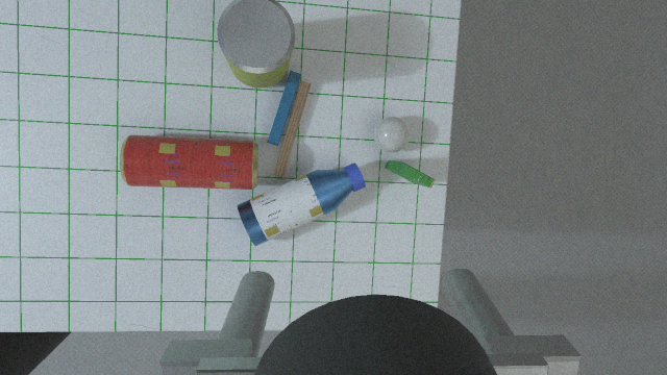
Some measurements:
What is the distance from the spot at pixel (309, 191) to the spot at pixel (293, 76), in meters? 0.12
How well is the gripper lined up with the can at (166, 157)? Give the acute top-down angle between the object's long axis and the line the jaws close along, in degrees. 3
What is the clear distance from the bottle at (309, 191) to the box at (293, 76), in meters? 0.04
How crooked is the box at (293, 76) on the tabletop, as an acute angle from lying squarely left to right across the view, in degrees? 71
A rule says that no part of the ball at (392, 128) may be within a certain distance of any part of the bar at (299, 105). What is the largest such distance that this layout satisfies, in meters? 0.08
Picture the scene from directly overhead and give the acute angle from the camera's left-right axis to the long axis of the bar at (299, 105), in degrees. 73
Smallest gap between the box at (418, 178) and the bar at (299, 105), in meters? 0.11
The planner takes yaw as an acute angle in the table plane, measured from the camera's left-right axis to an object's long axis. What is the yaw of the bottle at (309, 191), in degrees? 23
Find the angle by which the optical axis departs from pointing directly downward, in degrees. 10
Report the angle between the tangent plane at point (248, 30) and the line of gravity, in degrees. 90
